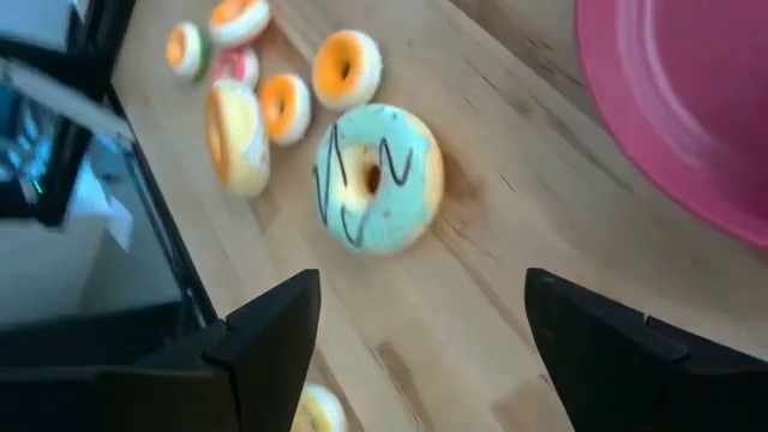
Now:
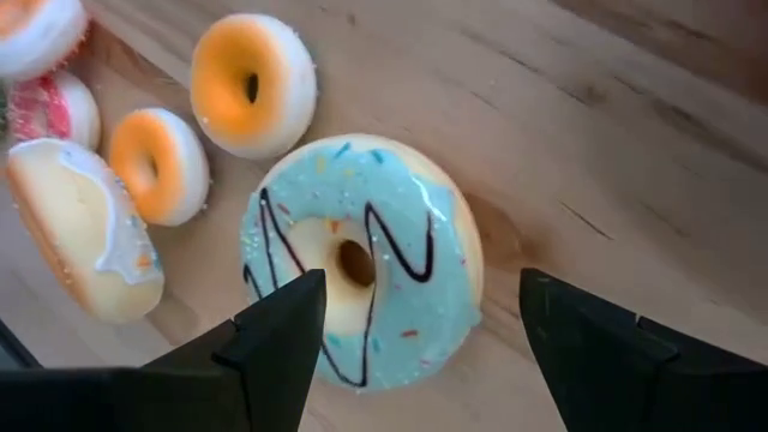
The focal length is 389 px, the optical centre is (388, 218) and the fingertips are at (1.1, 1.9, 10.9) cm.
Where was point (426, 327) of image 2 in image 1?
[396, 212]
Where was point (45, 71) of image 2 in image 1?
[239, 44]
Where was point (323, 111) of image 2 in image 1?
[381, 92]
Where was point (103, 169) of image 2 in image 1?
[256, 102]
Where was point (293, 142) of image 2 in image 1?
[359, 105]
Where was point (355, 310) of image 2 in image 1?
[365, 201]
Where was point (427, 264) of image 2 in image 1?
[404, 175]
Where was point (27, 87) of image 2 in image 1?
[227, 52]
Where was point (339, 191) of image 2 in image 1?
[371, 130]
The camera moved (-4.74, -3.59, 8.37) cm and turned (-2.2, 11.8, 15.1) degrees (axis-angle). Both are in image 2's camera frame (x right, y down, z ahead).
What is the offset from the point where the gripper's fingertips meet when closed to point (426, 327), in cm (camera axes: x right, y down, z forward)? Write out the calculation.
In image 1: (396, 212)
Lens distortion: small
Without the rotation = (396, 212) rotated by (2.2, -11.8, -15.1) degrees = (312, 206)
Parallax in y = 206 - 327 = -121 px
Pixels from centre = 206 - 218 = -12 px
Depth = (focal length · move down - pixels from centre · move ahead) / parallax = (389 · (-3.59) - (-12) · 8.37) / (-121) = (-1396.51 - (-100.44)) / (-121) = -1296.07 / (-121) = 10.7 cm
Right of the camera = (x - centre x) · depth / focal length = (426 - 388) · 10.7 / 389 = 1.0 cm
Down from the camera = (y - centre y) · depth / focal length = (327 - 218) · 10.7 / 389 = 3.0 cm
From the fingertips = (right, down, depth) - fingertips = (1.0, 3.0, 10.7) - (1.1, 1.9, 10.9) = (-0.1, 1.1, -0.2) cm
Between the fingers? maybe
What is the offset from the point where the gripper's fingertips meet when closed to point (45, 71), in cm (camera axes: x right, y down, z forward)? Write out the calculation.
In image 1: (239, 44)
Lens distortion: small
Without the rotation = (239, 44) rotated by (2.2, -11.8, -15.1) degrees = (84, 66)
Parallax in x = 84 - 45 = 39 px
Pixels from centre = 84 - 388 = -304 px
Depth = (focal length · move right - pixels from centre · move ahead) / parallax = (389 · (-4.74) - (-304) · 8.37) / 39 = (-1843.86 - (-2544.48)) / 39 = 700.62 / 39 = 18.0 cm
Right of the camera ≈ -16.1 cm
Down from the camera ≈ -6.8 cm
From the fingertips = (right, down, depth) - fingertips = (-16.1, -6.8, 18.0) - (1.1, 1.9, 10.9) = (-17.2, -8.7, 7.1) cm
Between the fingers? no
